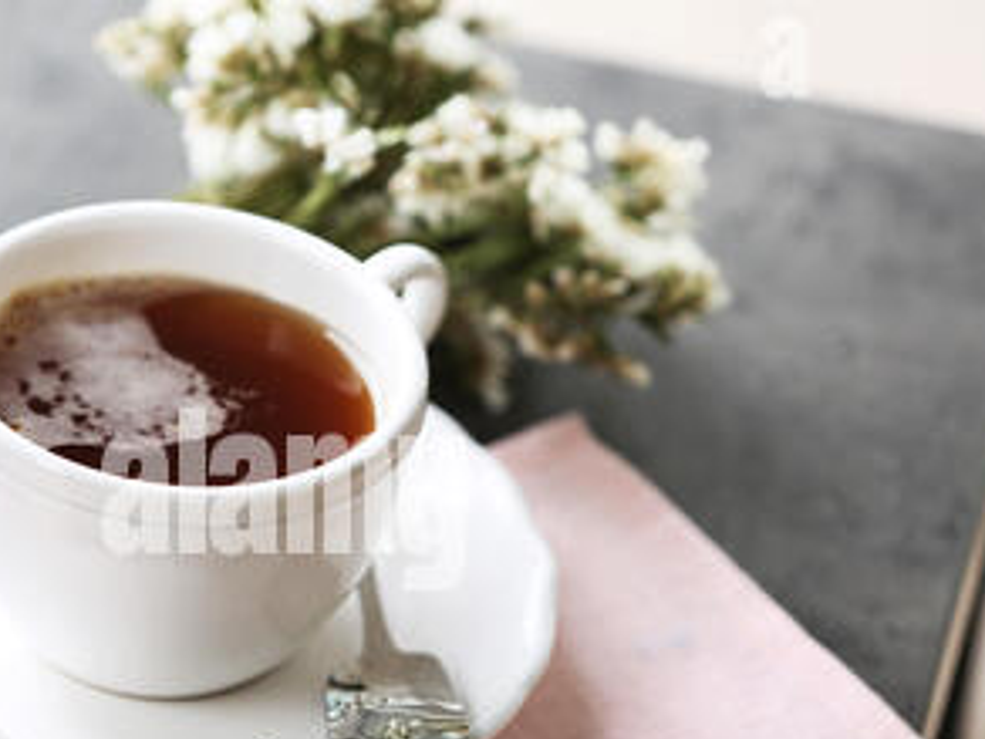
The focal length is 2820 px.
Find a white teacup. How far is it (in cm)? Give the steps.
Location: (109, 514)
Edge pixels: (55, 663), (312, 237)
Size in the image = √((312 - 55)² + (663 - 237)²) = 498 px
Real size ≈ 9.3 cm
Distance = focal length × real size / size in the image = 2820 × 9.3 / 498 = 52.7 cm
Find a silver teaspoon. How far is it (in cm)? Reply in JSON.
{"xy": [392, 696], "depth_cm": 54.8}
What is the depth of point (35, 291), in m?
0.56
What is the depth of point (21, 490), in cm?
50.9
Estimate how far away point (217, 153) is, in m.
0.67
